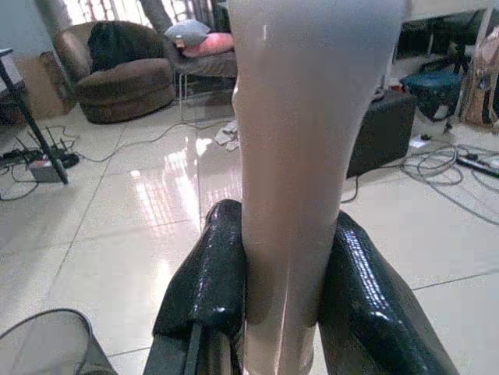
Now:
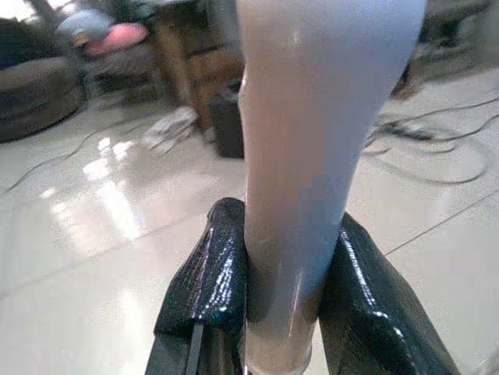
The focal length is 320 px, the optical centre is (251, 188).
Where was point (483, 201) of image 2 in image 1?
out of view
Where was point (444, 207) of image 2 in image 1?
out of view
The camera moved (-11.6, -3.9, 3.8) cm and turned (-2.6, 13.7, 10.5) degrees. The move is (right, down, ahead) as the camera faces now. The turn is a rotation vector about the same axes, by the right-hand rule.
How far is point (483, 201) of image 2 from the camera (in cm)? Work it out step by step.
In image 1: out of view, so can't triangulate
Estimated depth ≈ 105.1 cm
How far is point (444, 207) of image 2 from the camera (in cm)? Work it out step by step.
In image 1: out of view, so can't triangulate
Estimated depth ≈ 105.2 cm
